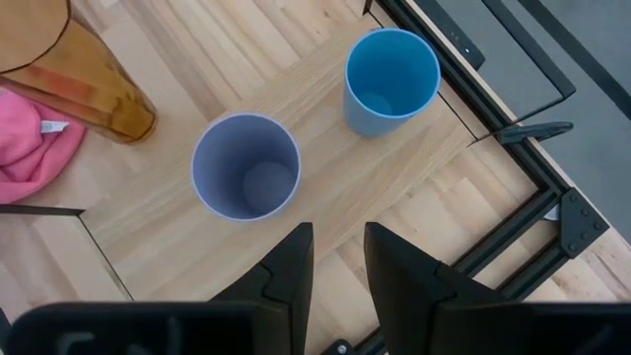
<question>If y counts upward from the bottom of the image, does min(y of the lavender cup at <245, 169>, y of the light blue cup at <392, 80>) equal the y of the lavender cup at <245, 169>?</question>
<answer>yes</answer>
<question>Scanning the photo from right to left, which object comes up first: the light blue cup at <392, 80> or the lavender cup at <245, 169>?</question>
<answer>the light blue cup</answer>
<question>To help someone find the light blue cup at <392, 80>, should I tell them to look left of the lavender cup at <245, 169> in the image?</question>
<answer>no</answer>
